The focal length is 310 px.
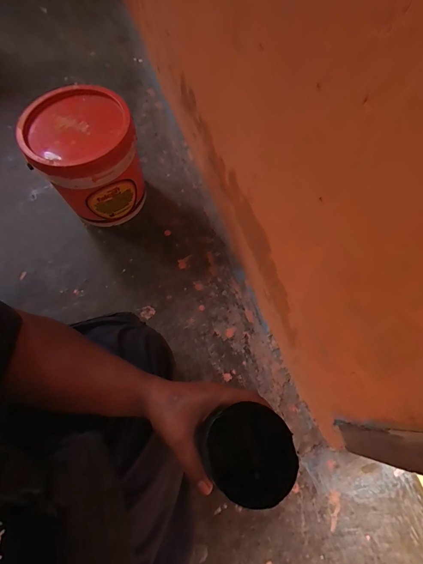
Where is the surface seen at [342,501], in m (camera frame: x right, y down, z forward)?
(0.205, 0.345, 0.485)

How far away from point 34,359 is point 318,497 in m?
0.469

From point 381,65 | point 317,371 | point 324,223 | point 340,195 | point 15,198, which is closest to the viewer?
point 381,65

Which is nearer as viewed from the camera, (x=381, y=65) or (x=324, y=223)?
(x=381, y=65)

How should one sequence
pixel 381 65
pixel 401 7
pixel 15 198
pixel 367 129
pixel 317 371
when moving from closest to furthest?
pixel 401 7 < pixel 381 65 < pixel 367 129 < pixel 317 371 < pixel 15 198

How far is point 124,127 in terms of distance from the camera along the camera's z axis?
50.1 centimetres

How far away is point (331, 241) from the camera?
0.295 metres

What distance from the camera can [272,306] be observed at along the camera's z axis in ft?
1.750

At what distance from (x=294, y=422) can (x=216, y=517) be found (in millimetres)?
191

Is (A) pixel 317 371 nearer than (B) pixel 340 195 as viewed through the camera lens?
No

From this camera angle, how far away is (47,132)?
0.538 m

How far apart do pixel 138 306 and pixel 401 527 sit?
0.562 m

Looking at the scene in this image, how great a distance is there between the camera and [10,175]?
792 mm

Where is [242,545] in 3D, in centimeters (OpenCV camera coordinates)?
(4.7, 40.0, 46.9)

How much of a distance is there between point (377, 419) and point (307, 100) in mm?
317

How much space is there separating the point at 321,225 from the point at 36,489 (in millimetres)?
319

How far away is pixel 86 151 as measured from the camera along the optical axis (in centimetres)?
55.6

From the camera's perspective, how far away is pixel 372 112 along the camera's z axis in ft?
0.638

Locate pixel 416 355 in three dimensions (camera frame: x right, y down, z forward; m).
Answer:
(0.153, 0.055, 0.231)

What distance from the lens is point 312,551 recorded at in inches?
18.30

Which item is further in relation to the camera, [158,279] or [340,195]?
[158,279]

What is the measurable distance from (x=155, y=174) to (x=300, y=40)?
21.00 inches

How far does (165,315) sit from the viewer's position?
1.986 feet
